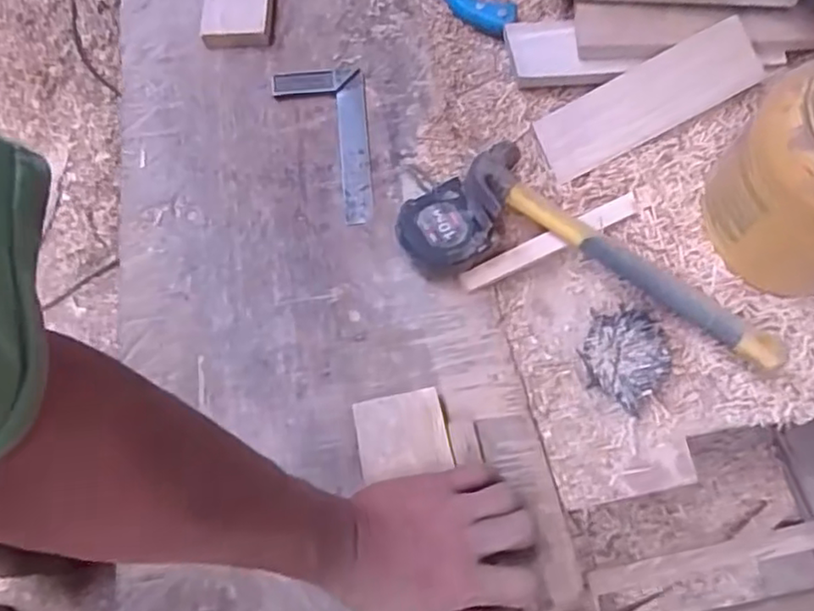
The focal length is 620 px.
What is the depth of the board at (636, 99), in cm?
63.8
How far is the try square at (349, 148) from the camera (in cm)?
64.7
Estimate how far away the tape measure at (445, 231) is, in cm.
59.5
